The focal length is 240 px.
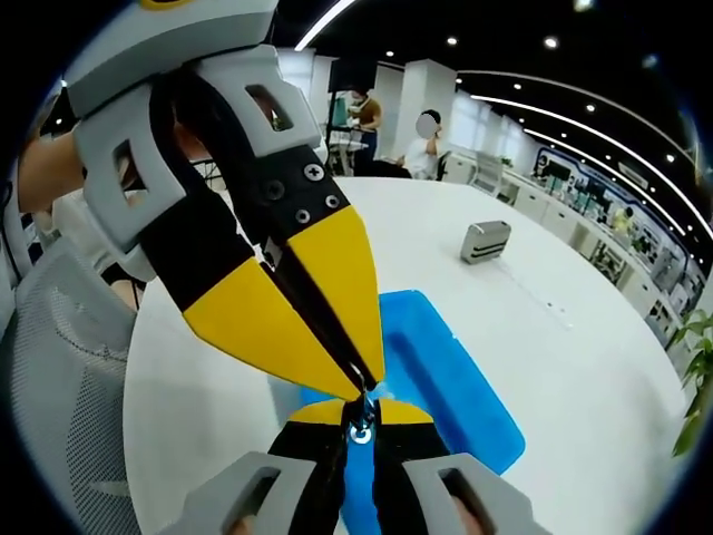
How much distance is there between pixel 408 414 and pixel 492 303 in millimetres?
273

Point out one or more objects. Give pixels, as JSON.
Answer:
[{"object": "ring", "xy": [361, 435]}]

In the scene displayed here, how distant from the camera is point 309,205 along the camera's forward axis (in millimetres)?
54

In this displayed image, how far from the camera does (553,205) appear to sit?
1665mm

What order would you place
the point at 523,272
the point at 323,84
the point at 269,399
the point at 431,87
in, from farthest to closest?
the point at 323,84, the point at 431,87, the point at 523,272, the point at 269,399

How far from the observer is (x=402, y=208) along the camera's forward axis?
54.2 centimetres

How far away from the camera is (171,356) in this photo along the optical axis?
0.172 m

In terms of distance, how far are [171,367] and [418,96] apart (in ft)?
13.212

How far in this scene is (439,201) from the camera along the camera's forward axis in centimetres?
64.7

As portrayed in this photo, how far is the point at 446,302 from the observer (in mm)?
287

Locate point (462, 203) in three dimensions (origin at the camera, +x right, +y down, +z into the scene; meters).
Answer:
(0.336, -0.260, 0.686)

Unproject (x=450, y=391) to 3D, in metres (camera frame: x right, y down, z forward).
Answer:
(0.075, 0.090, 0.169)

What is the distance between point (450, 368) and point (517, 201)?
2.680 metres

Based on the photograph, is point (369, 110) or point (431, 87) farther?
point (431, 87)

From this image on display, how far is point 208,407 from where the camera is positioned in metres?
0.146

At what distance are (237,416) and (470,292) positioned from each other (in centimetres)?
31.6

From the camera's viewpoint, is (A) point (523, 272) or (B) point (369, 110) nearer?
(A) point (523, 272)

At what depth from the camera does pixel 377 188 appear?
66.0cm
